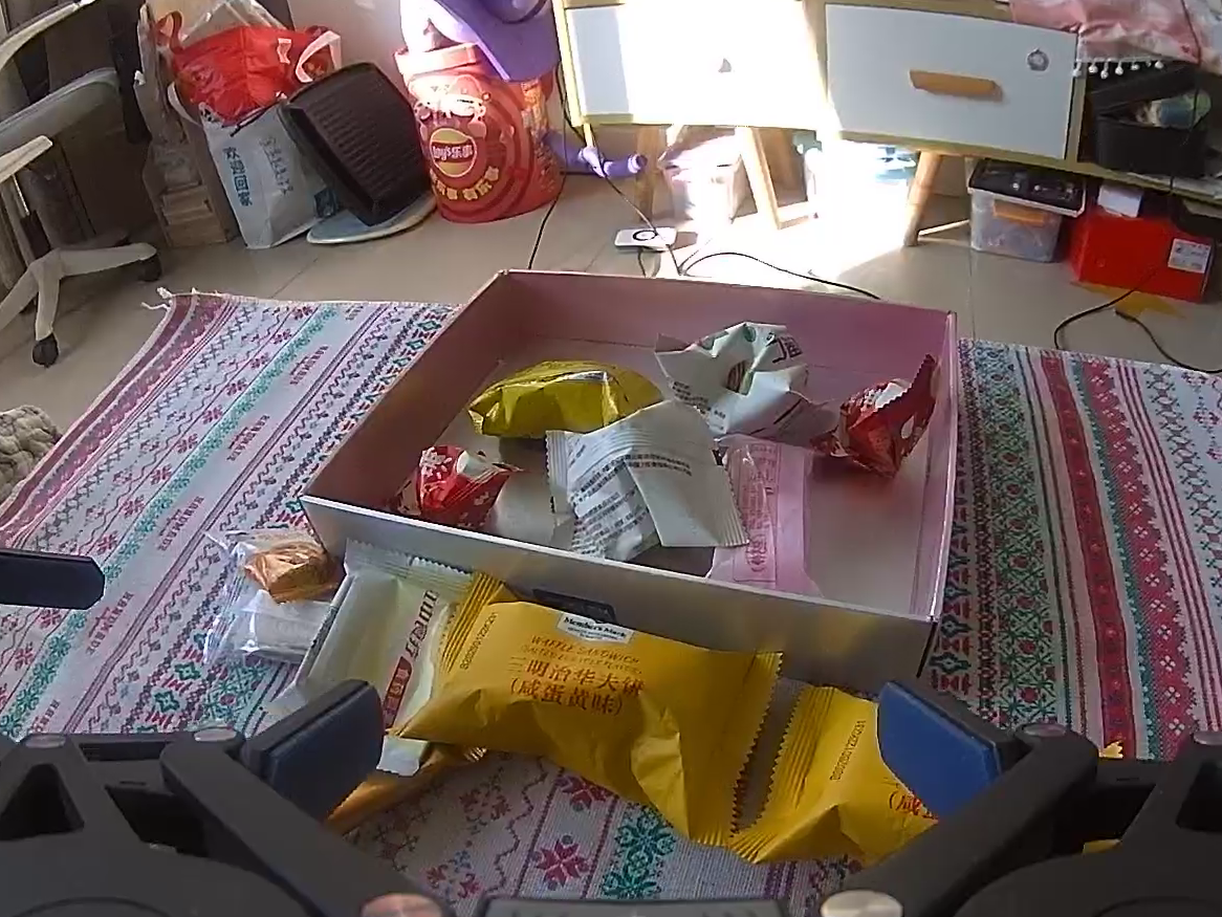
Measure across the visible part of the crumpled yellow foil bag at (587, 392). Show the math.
True span: about 9.0 cm
Opposite edges: (467, 411), (653, 383)
Span in pixels = sqrt((653 - 467)^2 + (411 - 383)^2) = 188 px
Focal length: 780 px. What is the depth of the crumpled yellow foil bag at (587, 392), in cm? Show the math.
Depth = focal length * true span / span in pixels = 780 * 9.0 / 188 = 37.3 cm
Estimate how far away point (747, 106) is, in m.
1.065
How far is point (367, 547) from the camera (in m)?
0.298
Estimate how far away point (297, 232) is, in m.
1.485
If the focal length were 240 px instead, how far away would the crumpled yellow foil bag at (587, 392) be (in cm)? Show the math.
Depth = focal length * true span / span in pixels = 240 * 9.0 / 188 = 11.5 cm
